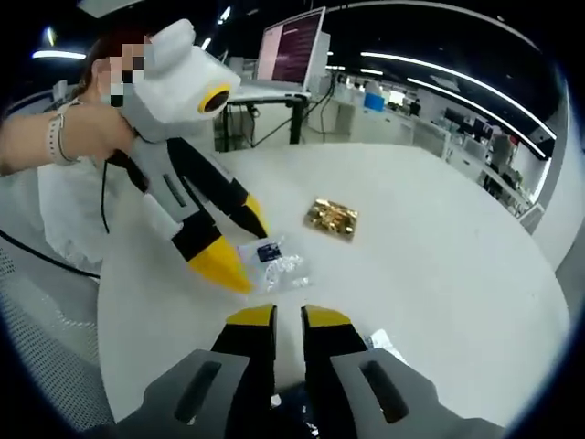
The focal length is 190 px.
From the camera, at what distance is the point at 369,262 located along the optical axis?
0.194 m

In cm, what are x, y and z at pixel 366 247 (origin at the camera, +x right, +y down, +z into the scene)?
(9.0, 3.1, 21.2)

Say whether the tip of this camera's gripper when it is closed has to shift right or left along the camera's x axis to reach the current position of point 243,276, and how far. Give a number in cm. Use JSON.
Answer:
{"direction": "left", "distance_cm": 4.4}

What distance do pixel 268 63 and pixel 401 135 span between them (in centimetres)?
198.9

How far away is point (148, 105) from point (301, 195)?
231 millimetres

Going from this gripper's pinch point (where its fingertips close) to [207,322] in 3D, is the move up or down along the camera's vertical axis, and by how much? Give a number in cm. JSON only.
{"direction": "down", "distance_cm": 2.5}

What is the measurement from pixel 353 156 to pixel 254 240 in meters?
0.365

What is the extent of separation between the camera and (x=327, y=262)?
19.1 cm

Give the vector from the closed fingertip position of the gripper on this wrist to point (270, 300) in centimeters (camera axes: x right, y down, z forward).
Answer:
(-2.8, 1.1, 2.4)

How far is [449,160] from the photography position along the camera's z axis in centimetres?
149.3

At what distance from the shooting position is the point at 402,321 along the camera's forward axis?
13.9cm

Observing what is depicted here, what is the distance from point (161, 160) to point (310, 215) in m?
0.184

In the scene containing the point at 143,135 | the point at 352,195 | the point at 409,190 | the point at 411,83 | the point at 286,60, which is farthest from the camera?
the point at 411,83

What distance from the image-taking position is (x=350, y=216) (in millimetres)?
253

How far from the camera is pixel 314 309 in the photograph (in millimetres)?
105

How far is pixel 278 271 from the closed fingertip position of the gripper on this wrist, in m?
0.055

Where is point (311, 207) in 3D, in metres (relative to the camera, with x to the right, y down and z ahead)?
(0.029, -0.018, 0.263)

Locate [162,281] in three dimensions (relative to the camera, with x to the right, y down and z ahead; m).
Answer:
(-0.120, 0.058, 0.149)

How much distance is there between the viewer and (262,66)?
1.642 feet

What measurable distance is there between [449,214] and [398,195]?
128mm

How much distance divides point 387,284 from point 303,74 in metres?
0.446

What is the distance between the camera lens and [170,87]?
0.077 m

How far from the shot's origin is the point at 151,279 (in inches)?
5.78

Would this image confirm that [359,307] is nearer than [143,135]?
No

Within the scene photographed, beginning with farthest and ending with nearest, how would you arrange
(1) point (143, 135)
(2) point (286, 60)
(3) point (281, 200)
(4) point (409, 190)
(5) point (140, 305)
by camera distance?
(2) point (286, 60), (4) point (409, 190), (3) point (281, 200), (5) point (140, 305), (1) point (143, 135)

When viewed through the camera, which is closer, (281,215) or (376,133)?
(281,215)

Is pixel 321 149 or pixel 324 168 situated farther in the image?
pixel 321 149
